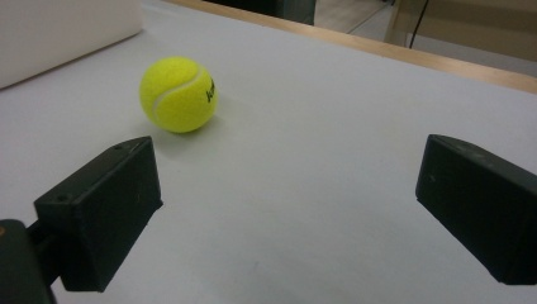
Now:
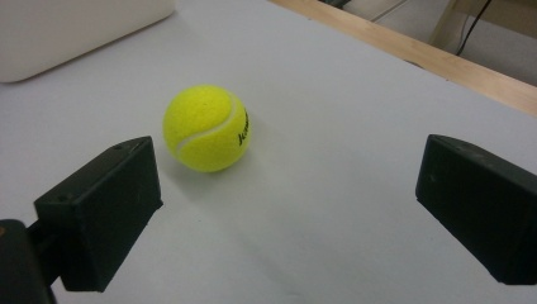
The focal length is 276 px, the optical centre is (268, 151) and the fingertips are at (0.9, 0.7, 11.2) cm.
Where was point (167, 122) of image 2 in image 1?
[143, 85]
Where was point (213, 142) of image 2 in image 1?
[184, 96]
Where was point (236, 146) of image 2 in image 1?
[205, 101]
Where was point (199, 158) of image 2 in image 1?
[173, 113]
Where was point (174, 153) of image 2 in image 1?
[149, 115]
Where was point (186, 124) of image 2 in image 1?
[160, 83]
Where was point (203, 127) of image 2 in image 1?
[174, 83]
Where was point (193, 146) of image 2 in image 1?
[167, 101]
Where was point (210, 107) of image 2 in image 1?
[179, 67]
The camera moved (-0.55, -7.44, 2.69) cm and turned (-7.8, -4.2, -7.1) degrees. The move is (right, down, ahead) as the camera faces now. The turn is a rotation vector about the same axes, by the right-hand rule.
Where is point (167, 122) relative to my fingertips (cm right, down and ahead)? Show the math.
Match in image 1: (143, 85)
Lens distortion: small
Corrected for the turn = (143, 85) rotated by (7.8, 4.2, 7.1) degrees = (173, 32)
Shift in y = 32 - 122 = -90 px
Pixels from centre = 32 - 151 = -119 px
Depth = (focal length * move down - pixels from centre * move ahead) / shift = (276 * (-7.44) - (-119) * 2.69) / (-90) = (-2053.44 - (-320.11)) / (-90) = -1733.33 / (-90) = 19.3 cm
Right of the camera = (x - centre x) * depth / focal length = (167 - 268) * 19.3 / 276 = -7.1 cm
Down from the camera = (y - centre y) * depth / focal length = (122 - 151) * 19.3 / 276 = -2.0 cm
Offset = (right, down, depth) - fingertips = (-7.1, -2.0, 19.3) - (0.9, 0.7, 11.2) = (-8.0, -2.7, 8.1) cm
Is that point where the fingertips would close? no
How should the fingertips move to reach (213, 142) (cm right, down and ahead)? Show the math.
Match in image 1: (184, 96)
Lens distortion: small
Corrected for the turn = (184, 96) rotated by (7.8, 4.2, 7.1) degrees = (213, 48)
Shift in y = 48 - 142 = -94 px
Pixels from centre = 48 - 151 = -103 px
Depth = (focal length * move down - pixels from centre * move ahead) / shift = (276 * (-7.44) - (-103) * 2.69) / (-94) = (-2053.44 - (-277.07)) / (-94) = -1776.37 / (-94) = 18.9 cm
Right of the camera = (x - centre x) * depth / focal length = (213 - 268) * 18.9 / 276 = -3.8 cm
Down from the camera = (y - centre y) * depth / focal length = (142 - 151) * 18.9 / 276 = -0.6 cm
Offset = (right, down, depth) - fingertips = (-3.8, -0.6, 18.9) - (0.9, 0.7, 11.2) = (-4.7, -1.3, 7.7) cm
Is that point where the fingertips would close? no
